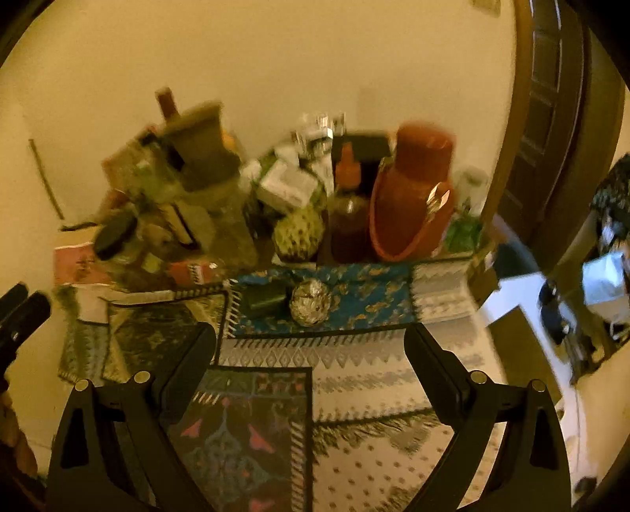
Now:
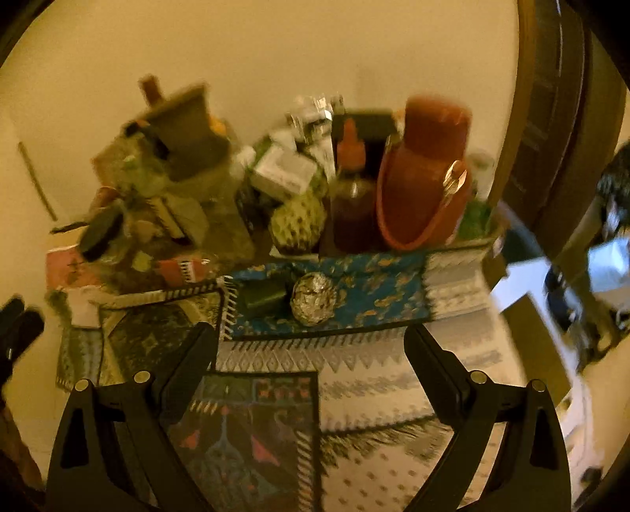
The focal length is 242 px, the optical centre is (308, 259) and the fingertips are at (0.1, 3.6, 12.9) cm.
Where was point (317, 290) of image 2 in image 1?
[314, 294]
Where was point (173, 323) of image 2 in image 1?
[179, 321]
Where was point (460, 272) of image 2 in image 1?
[446, 282]
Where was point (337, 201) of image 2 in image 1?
[334, 216]
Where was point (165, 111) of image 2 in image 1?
[183, 128]
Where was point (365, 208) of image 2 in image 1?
[359, 223]
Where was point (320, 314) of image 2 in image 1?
[315, 316]
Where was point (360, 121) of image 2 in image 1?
[357, 143]
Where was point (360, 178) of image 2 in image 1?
[355, 195]
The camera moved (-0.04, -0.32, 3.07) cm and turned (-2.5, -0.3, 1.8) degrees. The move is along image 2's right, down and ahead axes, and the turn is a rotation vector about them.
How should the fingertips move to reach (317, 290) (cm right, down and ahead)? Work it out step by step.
Same point in image 1: (314, 294)
Lens distortion: small
Without the rotation = (314, 294) rotated by (2.5, 0.3, -1.8) degrees = (316, 283)
Parallax in y = 283 − 290 = -7 px, too small to triangulate
Depth by eye ≈ 24.0 cm
Right of the camera = (x − centre x) × depth / focal length = (317 − 308) × 24.0 / 242 = 0.9 cm
Down from the camera = (y − centre y) × depth / focal length = (290 − 259) × 24.0 / 242 = 3.1 cm
Offset = (right, down, depth) − fingertips = (0.9, 3.1, 24.0) − (0.1, 3.6, 12.9) = (0.8, -0.5, 11.1) cm
Between the fingers? no
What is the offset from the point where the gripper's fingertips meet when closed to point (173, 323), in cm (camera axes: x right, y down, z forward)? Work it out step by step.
Same point in image 1: (179, 321)
Lens distortion: too large to triangulate
Depth by eye ≈ 27.6 cm
Right of the camera ≈ -17.9 cm
Down from the camera ≈ 8.4 cm
Offset = (right, down, depth) − fingertips = (-17.9, 8.4, 27.6) − (0.1, 3.6, 12.9) = (-18.0, 4.8, 14.7) cm
Between the fingers? no
